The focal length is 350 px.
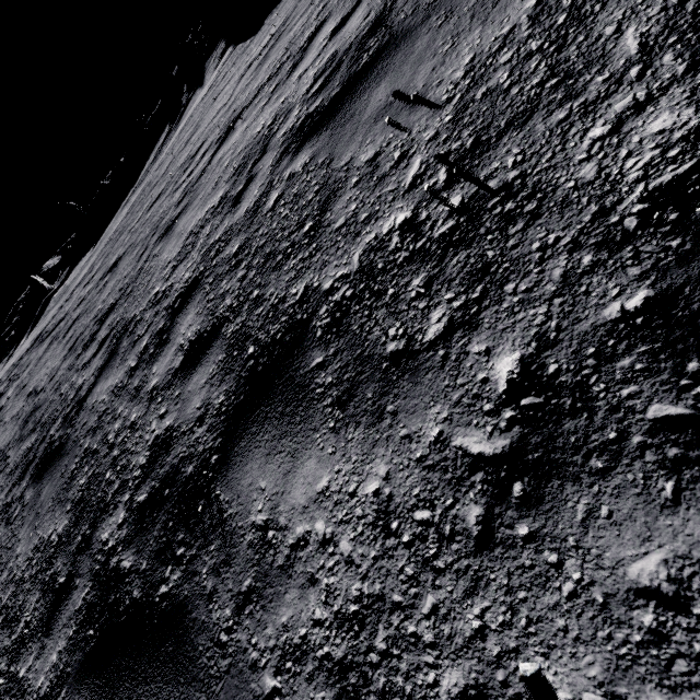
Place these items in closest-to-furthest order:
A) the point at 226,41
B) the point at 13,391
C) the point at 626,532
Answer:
the point at 626,532 < the point at 13,391 < the point at 226,41

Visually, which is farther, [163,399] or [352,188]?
[163,399]

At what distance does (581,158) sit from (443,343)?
83 centimetres

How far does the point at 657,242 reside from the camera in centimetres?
101

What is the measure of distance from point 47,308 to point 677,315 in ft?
141

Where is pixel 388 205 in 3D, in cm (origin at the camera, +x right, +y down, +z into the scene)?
(22, -82, 197)

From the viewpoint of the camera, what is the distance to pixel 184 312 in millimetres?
3559

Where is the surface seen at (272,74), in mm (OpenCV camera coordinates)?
(-1244, -4439, 5648)

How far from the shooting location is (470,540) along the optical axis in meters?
1.04

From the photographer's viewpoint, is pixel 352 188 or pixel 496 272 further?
pixel 352 188

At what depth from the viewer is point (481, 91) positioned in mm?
1804

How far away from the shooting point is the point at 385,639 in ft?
3.60

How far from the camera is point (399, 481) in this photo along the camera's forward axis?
4.17 feet

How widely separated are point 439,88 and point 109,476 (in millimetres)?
3991

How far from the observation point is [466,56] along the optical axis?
6.61ft

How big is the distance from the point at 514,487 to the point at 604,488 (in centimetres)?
22

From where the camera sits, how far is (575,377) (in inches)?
40.1

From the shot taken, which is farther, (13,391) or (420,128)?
(13,391)

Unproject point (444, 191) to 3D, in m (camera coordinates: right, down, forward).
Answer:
(0.46, -0.77, 1.70)

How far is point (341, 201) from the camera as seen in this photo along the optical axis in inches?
91.7

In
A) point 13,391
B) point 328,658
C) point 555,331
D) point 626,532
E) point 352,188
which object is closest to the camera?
point 626,532

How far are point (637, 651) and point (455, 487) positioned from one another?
0.51 metres

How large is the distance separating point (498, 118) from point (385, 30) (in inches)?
84.3
